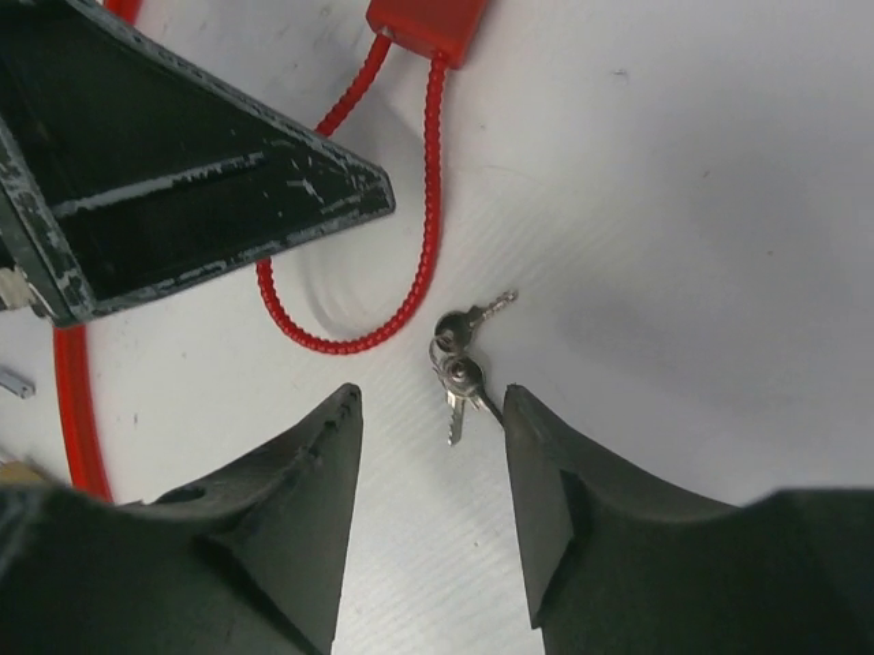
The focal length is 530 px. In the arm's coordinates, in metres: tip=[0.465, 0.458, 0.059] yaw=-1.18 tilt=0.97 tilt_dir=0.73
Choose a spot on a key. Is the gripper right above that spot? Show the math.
Key: pixel (456, 328)
Where the gripper would land: (476, 384)
Error right in the picture ≈ -0.007 m
Error up in the picture ≈ 0.019 m
Picture right, in the arm's axes = (cos(yaw), sin(yaw)) = (cos(-1.18), sin(-1.18)) = (0.381, -0.925)
Picture up, in the arm's axes = (-sin(yaw), cos(yaw)) = (0.925, 0.381)
Move = error right × picture right + error up × picture up = -0.007 × (0.381, -0.925) + 0.019 × (0.925, 0.381) = (0.015, 0.014) m
Goal = tip + move = (0.465, 0.458) + (0.015, 0.014) = (0.480, 0.472) m
Length of the move = √(0.015² + 0.014²) = 0.021 m
Lined up (within 0.02 m)? 0.021 ≥ 0.02, so no
